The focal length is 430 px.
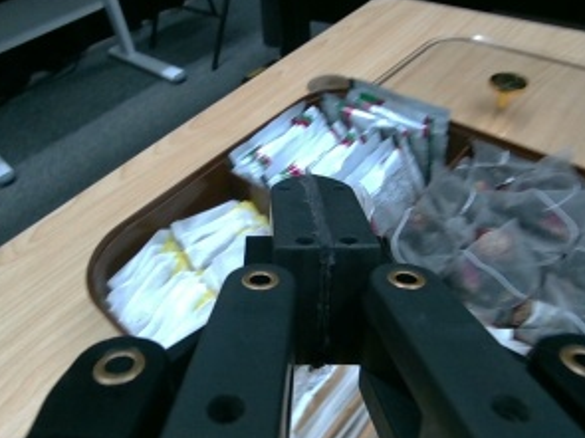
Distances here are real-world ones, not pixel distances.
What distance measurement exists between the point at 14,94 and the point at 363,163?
7.068ft

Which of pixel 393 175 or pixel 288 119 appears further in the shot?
pixel 288 119

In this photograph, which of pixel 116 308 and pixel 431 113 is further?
pixel 431 113

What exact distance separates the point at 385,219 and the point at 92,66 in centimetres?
215.2

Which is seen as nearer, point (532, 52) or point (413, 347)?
point (413, 347)

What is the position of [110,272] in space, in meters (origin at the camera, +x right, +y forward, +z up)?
(-0.112, 0.260, -0.033)

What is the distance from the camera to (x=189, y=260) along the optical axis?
281 millimetres

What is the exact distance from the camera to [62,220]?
0.361 m

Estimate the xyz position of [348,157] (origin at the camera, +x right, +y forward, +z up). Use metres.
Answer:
(0.036, 0.286, 0.040)

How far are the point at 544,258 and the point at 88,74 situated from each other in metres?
2.174

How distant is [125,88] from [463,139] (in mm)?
1838

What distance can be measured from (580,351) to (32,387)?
0.973 feet

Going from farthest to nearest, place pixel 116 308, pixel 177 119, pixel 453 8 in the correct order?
pixel 177 119, pixel 453 8, pixel 116 308

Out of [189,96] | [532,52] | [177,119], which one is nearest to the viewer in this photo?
[532,52]

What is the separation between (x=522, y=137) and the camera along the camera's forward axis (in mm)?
389

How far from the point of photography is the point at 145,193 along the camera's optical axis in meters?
0.376

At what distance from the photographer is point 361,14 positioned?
0.594 metres

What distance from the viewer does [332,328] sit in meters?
0.091

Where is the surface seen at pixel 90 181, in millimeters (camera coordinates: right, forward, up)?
(-692, 1449, 129)

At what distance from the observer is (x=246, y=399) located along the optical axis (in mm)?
52

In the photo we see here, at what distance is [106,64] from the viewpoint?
6.637ft

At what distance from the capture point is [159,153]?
0.414 m

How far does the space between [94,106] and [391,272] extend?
1953 millimetres
